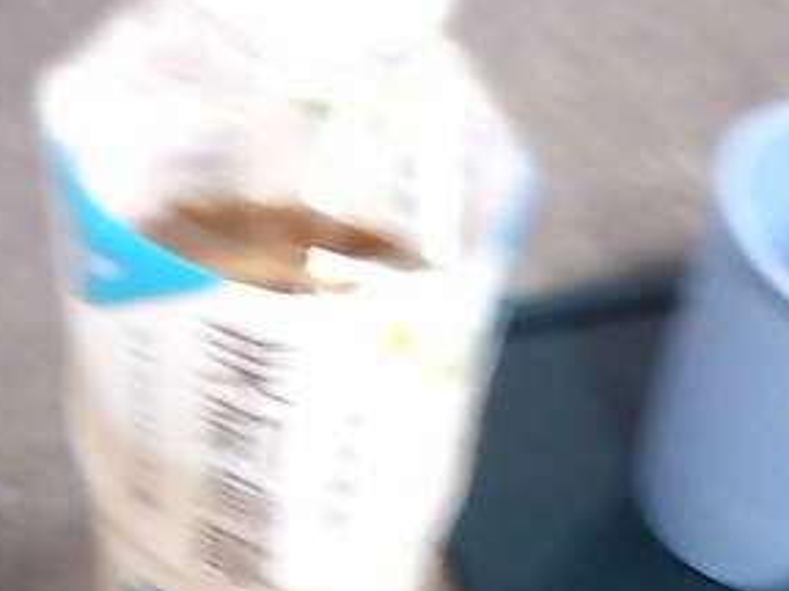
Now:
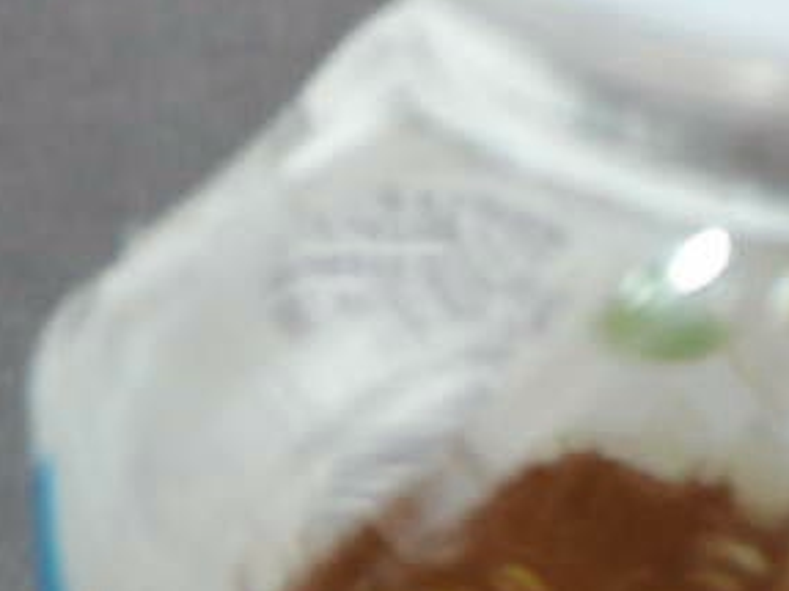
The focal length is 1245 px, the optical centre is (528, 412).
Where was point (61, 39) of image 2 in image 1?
out of view
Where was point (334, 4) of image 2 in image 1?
out of view
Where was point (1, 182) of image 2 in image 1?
out of view
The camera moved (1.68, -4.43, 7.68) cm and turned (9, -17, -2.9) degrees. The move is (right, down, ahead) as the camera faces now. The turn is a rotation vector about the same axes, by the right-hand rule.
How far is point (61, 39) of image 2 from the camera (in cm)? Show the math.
Match in image 1: out of view, so can't triangulate
Estimated depth ≈ 51.6 cm
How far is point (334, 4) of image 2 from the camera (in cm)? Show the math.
Match in image 1: out of view, so can't triangulate
Estimated depth ≈ 54.9 cm
